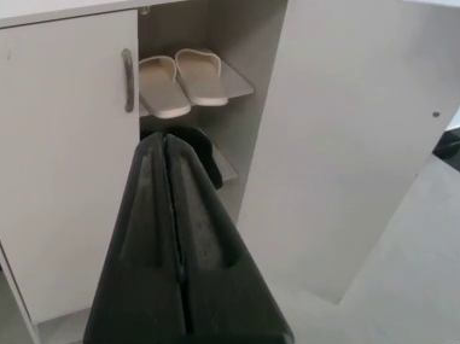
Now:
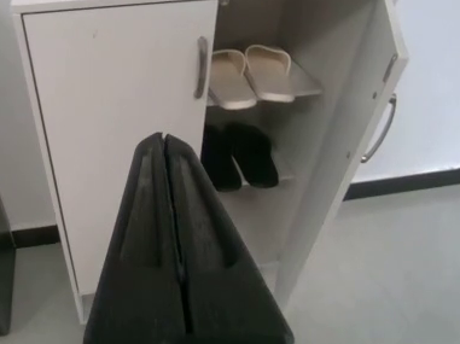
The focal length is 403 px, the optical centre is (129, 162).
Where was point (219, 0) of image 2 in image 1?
[138, 10]
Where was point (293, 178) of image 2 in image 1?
[237, 177]
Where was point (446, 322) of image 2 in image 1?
[389, 295]
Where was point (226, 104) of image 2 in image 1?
[160, 113]
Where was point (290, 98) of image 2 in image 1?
[223, 101]
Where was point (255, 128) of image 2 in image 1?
[195, 131]
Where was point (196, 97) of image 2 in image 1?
[126, 110]
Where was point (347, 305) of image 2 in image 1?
[300, 293]
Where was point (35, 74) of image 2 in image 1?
out of view
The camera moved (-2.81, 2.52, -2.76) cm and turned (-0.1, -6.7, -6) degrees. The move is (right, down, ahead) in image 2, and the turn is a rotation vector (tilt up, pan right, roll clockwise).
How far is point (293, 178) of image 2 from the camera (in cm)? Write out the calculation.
Match in image 1: (237, 177)
Lens distortion: small
With the camera's turn undone = (237, 177) rotated by (0.1, 6.7, 6) degrees = (287, 191)
Parallax in y = 191 - 178 = 13 px
Pixels from centre = 191 - 162 = 29 px
Depth = (focal length * move down - pixels from centre * move ahead) / parallax = (403 * 2.52 - 29 * (-2.76)) / 13 = (1015.56 - (-80.04)) / 13 = 1095.6 / 13 = 84.3 cm
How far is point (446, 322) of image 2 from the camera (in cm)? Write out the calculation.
Match in image 1: (389, 295)
Lens distortion: small
With the camera's turn undone = (389, 295) rotated by (0.1, 6.7, 6) degrees = (444, 337)
Parallax in y = 337 - 322 = 15 px
Pixels from centre = 337 - 162 = 175 px
Depth = (focal length * move down - pixels from centre * move ahead) / parallax = (403 * 2.52 - 175 * (-2.76)) / 15 = (1015.56 - (-483)) / 15 = 1498.56 / 15 = 99.9 cm
